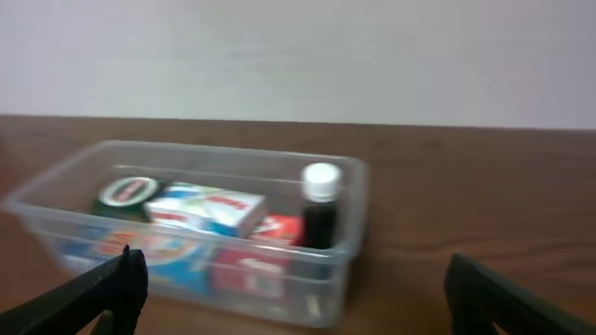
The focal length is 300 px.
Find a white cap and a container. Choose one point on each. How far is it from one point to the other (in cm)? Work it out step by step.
White cap: pixel (321, 173), depth ≈ 24.4 cm
Container: pixel (228, 170), depth ≈ 33.5 cm
Difference in the image plane ≈ 9.5 cm
Depth difference = 33.5 − 24.4 = 9.1 cm
Distance = √(difference in the image plane² + depth difference²) = √(9.5² + 9.1²) = 13.2 cm
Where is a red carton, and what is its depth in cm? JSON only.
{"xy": [253, 274], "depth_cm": 23.2}
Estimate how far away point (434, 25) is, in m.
0.486
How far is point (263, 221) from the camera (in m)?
0.308
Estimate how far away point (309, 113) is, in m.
0.606
